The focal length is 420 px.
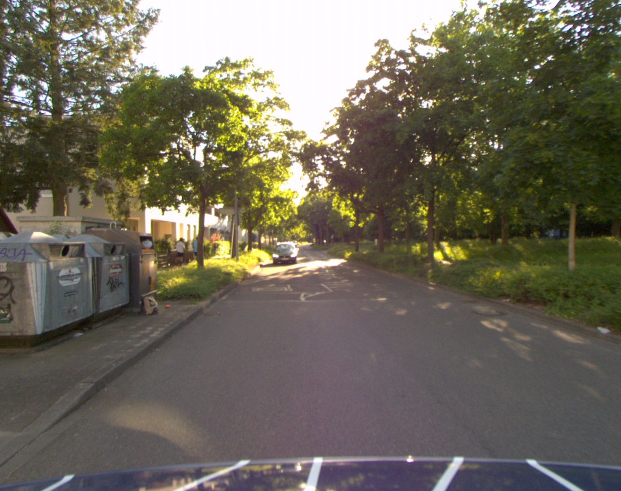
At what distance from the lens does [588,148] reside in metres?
8.34

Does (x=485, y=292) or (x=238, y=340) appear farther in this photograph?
(x=485, y=292)

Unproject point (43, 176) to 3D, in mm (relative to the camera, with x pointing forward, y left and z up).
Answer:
(24426, 15466, 3956)

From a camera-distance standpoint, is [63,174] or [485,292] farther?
[63,174]

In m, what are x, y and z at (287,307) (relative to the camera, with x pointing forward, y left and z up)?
(10.90, 0.60, -1.64)

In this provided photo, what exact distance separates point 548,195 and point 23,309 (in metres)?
9.74

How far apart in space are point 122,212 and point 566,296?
27.1 metres

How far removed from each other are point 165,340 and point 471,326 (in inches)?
227

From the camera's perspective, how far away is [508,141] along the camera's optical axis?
29.5ft

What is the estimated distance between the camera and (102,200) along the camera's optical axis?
3392 cm

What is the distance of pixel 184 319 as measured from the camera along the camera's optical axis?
889 cm

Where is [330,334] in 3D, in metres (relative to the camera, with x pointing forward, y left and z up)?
(7.66, -0.37, -1.64)

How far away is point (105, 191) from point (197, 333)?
27.3 metres

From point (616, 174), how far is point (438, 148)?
898 centimetres

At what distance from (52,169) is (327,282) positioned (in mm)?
16705

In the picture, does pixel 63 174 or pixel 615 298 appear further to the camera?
pixel 63 174

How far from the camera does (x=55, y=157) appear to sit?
75.3ft

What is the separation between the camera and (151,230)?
35.0m

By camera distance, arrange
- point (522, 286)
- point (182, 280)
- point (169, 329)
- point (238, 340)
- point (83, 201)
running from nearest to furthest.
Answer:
point (238, 340)
point (169, 329)
point (522, 286)
point (182, 280)
point (83, 201)

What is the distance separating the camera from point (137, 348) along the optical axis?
658 cm

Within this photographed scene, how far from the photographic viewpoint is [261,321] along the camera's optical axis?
9.14m

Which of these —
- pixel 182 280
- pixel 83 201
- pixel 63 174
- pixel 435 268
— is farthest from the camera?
pixel 83 201

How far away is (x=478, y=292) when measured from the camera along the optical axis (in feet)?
36.3
